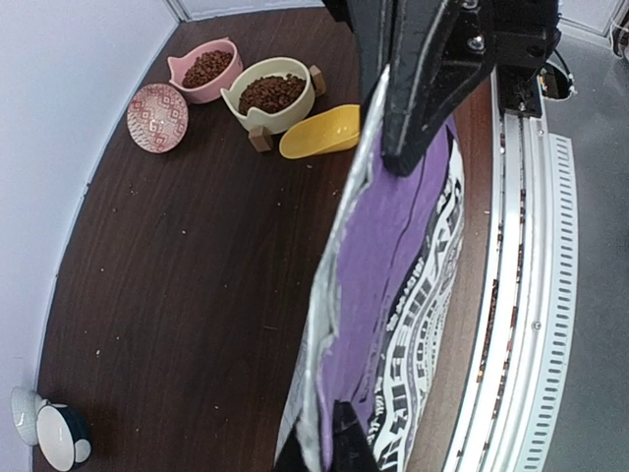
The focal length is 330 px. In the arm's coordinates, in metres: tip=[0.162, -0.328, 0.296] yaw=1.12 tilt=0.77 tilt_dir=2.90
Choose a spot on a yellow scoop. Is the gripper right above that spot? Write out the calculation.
Yellow scoop: at (330, 132)
Spot straight below the gripper: (327, 417)
Gap right in the picture ≈ -0.042 m
Gap up in the picture ≈ 0.286 m
Picture right, in the arm's axes = (cos(yaw), sin(yaw)) = (cos(1.12), sin(1.12)) = (0.436, 0.900)
Picture up, in the arm's axes = (-sin(yaw), cos(yaw)) = (-0.900, 0.436)
Move = gap right * picture right + gap up * picture up = -0.042 * (0.436, 0.900) + 0.286 * (-0.900, 0.436) = (-0.276, 0.087) m
Goal = tip + move = (0.162, -0.328) + (-0.276, 0.087) = (-0.114, -0.241) m
Distance to move = sqrt((-0.276)^2 + 0.087^2) = 0.289 m
Lined up (within 0.02 m)? 0.289 >= 0.02, so no
